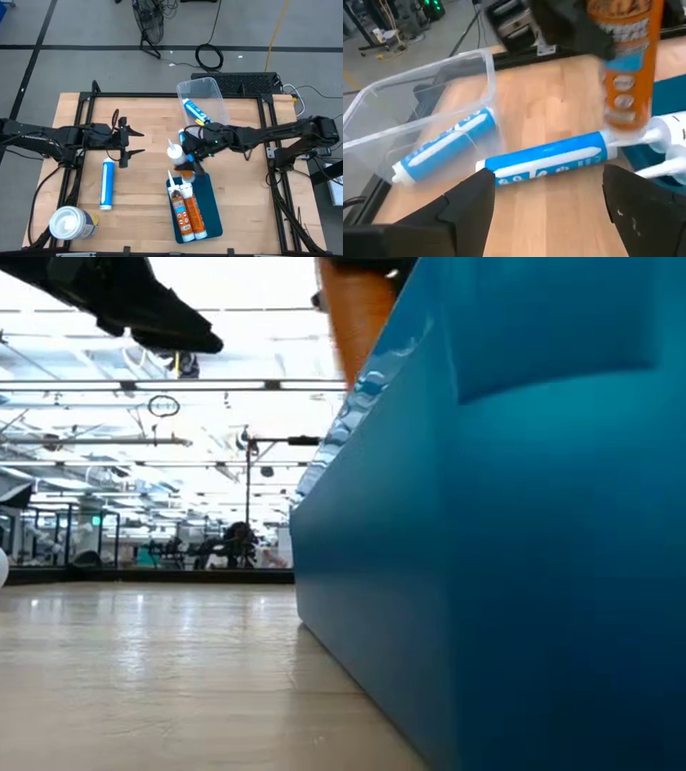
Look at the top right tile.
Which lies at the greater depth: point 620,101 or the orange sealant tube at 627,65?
Point 620,101.
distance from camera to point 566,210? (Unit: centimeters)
~32.2cm.
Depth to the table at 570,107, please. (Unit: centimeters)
~47.5cm.
